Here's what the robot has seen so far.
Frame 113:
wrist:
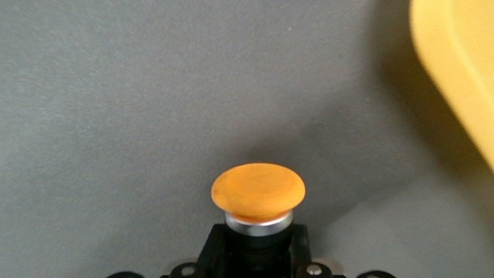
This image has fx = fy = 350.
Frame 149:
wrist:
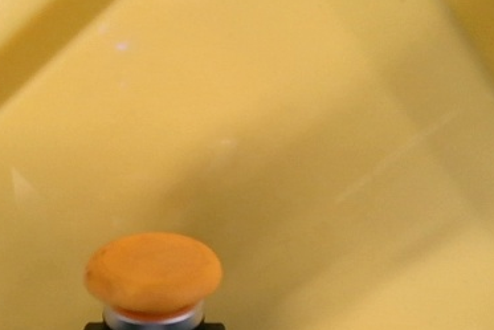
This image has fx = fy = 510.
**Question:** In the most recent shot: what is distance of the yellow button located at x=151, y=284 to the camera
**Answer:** 136 mm.

